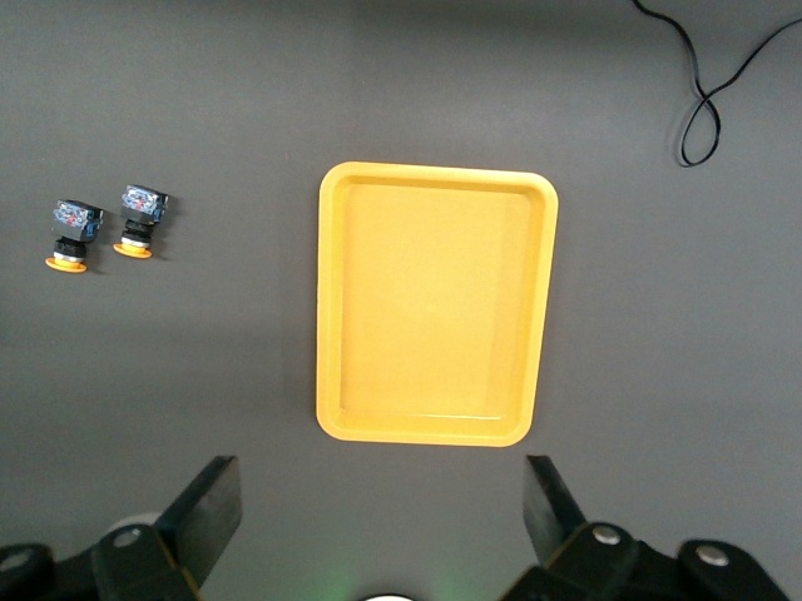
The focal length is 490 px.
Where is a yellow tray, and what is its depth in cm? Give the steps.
Location: (435, 253)
Edge pixels: (426, 442), (440, 168)
Span in the image = √((440 − 426)² + (442 − 168)²) = 274 px
Physical span ≈ 33.3 cm
Depth = focal length × physical span ÷ span in the image = 490 × 33.3 ÷ 274 = 59.6 cm
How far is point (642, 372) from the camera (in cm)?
61.7
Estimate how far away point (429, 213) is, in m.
0.57
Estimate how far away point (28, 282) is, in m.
0.58
